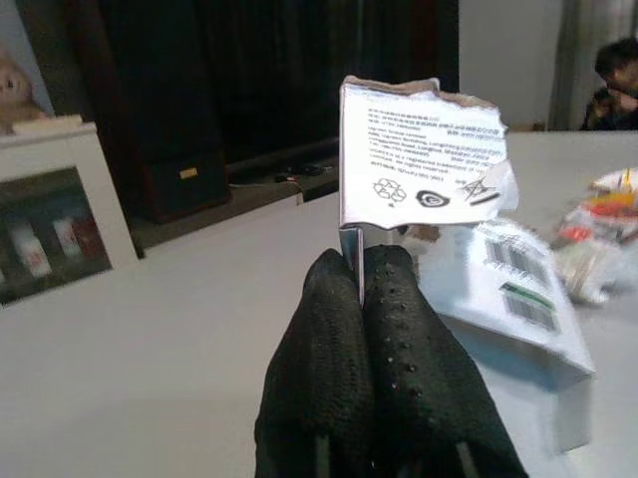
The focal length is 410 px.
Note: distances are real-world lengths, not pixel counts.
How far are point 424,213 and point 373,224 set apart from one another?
0.02 meters

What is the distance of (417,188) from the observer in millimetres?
125

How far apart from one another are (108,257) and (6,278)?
0.20 metres

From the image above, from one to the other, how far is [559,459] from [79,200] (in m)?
1.00

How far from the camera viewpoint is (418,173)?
130 millimetres

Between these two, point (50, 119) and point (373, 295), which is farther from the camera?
point (50, 119)

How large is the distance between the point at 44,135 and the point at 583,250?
3.233 feet

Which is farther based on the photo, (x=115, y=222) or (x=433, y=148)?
(x=115, y=222)

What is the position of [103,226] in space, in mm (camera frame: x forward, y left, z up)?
(931, 507, 32)

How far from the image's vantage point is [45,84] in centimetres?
107.4

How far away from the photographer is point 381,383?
6.0cm

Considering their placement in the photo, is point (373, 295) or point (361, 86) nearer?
point (373, 295)

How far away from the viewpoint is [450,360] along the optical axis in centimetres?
6.2

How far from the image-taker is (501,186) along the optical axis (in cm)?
13.3

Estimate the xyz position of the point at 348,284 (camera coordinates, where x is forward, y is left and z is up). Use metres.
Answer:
(0.081, -0.005, -0.009)

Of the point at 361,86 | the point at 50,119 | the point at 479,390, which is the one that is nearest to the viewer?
the point at 479,390

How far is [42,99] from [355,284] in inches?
51.39

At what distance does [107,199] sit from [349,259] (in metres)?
0.97

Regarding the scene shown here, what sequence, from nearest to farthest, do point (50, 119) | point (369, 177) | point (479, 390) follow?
point (479, 390) → point (369, 177) → point (50, 119)

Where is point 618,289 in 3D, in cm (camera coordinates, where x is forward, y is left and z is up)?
(33.8, -24.8, -4.1)

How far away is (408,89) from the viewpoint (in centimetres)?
15.4

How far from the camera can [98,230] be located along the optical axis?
93.3 centimetres

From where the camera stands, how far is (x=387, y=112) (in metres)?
0.15
